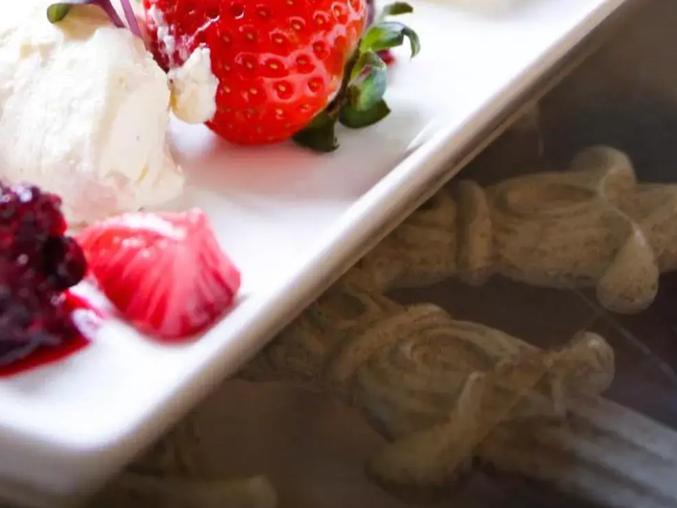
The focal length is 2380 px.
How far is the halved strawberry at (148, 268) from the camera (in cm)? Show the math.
Edges: (86, 274), (240, 274)
True size ~ 2.3 cm
Size in the image = 240 - 86 = 154 px
Distance = focal length * true size / size in the image = 2380 * 2.3 / 154 = 35.5 cm
